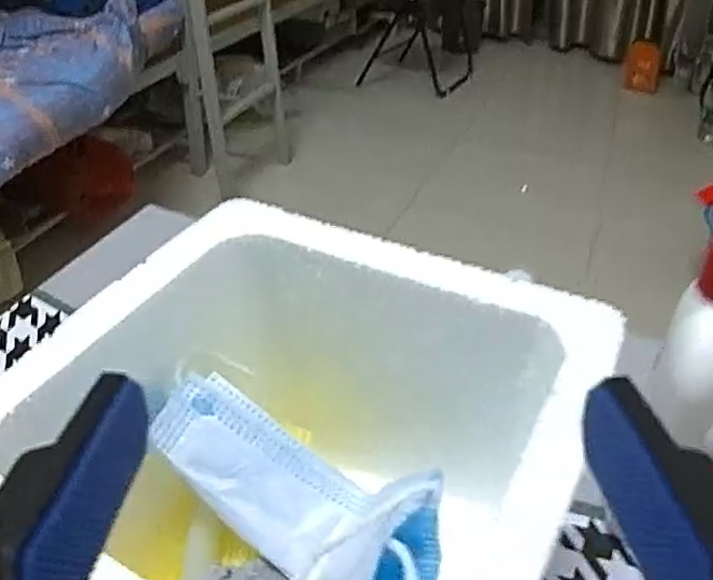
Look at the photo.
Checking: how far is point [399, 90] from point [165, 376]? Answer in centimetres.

I get 269.9 centimetres.

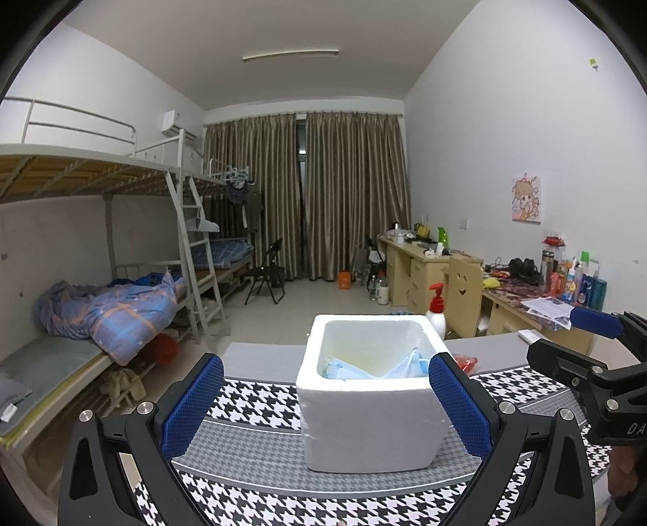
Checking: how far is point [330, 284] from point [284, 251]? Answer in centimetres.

I get 87.1 centimetres.

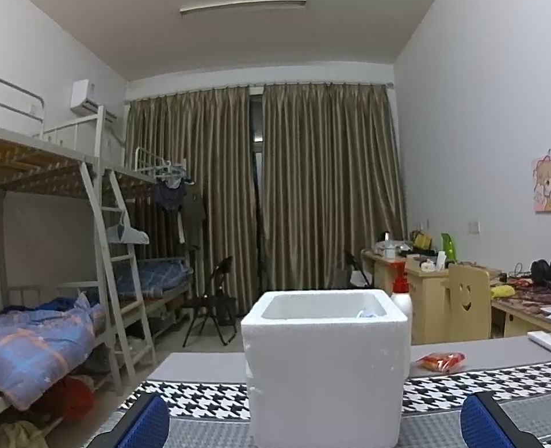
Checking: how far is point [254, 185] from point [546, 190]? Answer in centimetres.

I get 307.0 centimetres.

